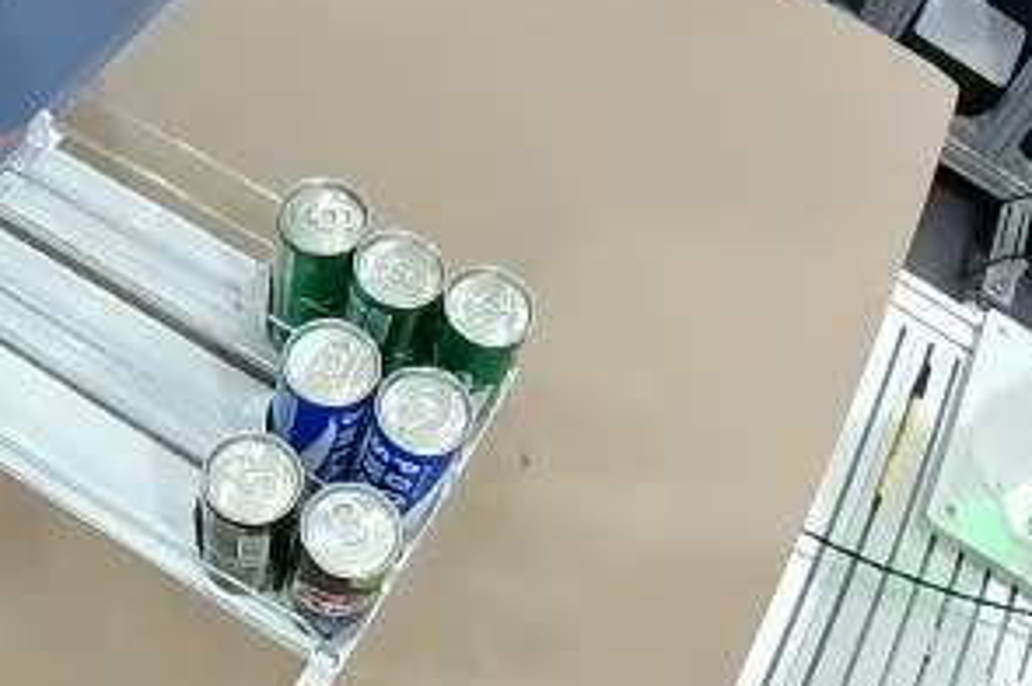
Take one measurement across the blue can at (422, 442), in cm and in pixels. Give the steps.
True size ≈ 4.5 cm
Edges: (373, 417), (451, 457)
Size in pixels = √((451 − 373)² + (457 − 417)²) = 88 px
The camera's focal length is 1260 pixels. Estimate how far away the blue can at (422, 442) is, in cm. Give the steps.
Depth = focal length × true size / size in pixels = 1260 × 4.5 / 88 = 64.4 cm
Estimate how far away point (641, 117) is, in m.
0.950
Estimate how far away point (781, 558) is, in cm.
78.8
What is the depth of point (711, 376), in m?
0.846
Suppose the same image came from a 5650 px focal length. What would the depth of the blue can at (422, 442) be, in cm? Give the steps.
Depth = focal length × true size / size in pixels = 5650 × 4.5 / 88 = 288.9 cm
